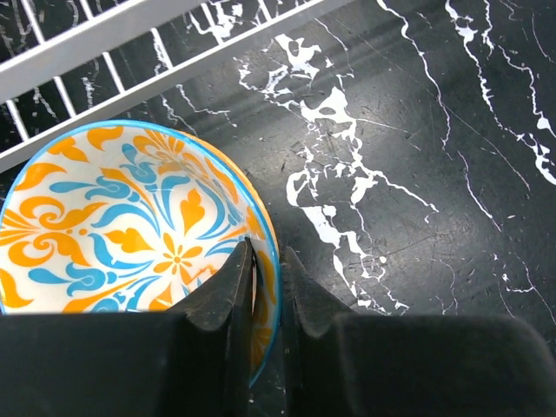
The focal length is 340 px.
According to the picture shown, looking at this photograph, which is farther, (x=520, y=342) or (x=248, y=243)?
(x=248, y=243)

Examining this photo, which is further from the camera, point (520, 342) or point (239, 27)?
point (239, 27)

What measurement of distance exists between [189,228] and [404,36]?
167 millimetres

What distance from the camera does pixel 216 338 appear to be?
2.06 inches

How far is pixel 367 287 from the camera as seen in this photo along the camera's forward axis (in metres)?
0.204

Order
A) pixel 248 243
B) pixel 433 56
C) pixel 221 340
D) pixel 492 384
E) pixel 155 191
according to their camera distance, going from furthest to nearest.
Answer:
pixel 433 56, pixel 155 191, pixel 248 243, pixel 221 340, pixel 492 384

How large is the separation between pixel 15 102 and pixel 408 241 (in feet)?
0.844

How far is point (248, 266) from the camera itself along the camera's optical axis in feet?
0.392

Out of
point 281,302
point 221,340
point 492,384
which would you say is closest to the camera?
point 492,384

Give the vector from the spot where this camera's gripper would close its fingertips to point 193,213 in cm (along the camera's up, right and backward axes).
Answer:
(1.8, -3.8, -2.5)

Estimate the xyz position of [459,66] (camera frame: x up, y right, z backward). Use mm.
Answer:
(86, 111, -199)

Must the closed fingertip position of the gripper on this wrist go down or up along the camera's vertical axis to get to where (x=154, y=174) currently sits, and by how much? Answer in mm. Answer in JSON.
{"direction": "up", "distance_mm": 36}

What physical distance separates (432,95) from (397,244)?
91mm

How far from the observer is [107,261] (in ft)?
0.558

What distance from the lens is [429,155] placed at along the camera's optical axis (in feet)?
0.659

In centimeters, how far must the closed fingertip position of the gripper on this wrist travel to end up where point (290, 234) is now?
5.8

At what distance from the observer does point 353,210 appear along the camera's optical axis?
0.667 feet

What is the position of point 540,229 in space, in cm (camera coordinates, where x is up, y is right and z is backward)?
(-1.1, 15.9, -19.9)

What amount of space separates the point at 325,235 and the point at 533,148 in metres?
0.133

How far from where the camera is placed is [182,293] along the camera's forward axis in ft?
0.579

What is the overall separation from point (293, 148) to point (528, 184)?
141 millimetres

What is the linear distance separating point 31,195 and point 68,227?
0.077ft

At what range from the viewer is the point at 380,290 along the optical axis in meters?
0.203

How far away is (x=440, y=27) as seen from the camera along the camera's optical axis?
19.9cm

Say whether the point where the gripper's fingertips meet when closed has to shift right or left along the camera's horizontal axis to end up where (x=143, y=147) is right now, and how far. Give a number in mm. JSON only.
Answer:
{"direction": "left", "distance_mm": 52}

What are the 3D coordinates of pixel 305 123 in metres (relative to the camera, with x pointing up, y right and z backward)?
(0.052, 0.020, -0.204)

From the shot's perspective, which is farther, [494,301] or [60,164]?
[494,301]
